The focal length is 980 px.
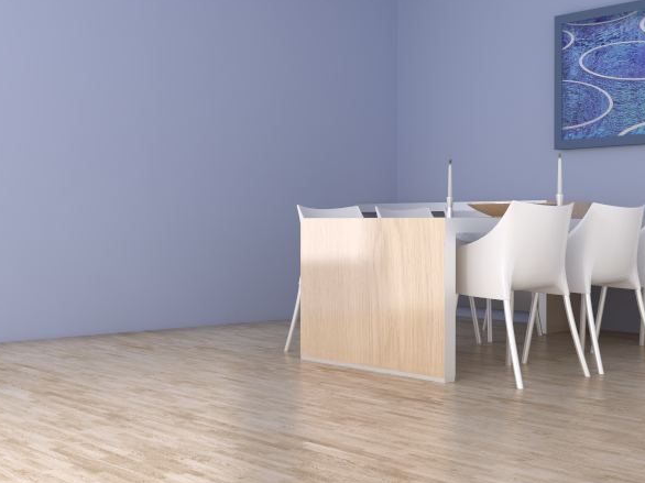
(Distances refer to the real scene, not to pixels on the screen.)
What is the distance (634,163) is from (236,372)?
3050 mm

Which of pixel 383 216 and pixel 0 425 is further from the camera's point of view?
pixel 383 216

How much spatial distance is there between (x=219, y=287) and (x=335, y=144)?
1.46 metres

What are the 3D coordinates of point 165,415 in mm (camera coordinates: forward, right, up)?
(3556, -562, -624)

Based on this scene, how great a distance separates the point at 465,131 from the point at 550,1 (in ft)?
3.77

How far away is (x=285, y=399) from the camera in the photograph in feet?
12.6

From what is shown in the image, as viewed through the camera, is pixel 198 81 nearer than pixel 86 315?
No

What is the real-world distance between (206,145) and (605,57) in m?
2.70

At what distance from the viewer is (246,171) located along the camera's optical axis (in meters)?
6.84

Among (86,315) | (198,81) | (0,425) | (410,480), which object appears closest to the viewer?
(410,480)

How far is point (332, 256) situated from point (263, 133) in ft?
7.70

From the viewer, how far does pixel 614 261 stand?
461 centimetres

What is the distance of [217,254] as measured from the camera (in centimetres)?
670

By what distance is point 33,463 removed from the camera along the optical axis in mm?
2859

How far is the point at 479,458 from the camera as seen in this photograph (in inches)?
113

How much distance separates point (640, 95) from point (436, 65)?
1.87m

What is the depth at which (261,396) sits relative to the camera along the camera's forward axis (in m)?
3.92

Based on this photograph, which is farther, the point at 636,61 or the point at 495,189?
the point at 495,189

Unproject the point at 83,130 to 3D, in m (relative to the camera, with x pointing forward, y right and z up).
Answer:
(6.06, -1.46, 0.68)

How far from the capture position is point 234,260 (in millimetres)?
6792

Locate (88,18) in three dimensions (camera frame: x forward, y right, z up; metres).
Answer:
(6.07, -1.44, 1.38)

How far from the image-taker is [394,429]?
3277 millimetres

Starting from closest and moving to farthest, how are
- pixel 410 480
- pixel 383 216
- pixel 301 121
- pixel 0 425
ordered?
pixel 410 480 < pixel 0 425 < pixel 383 216 < pixel 301 121
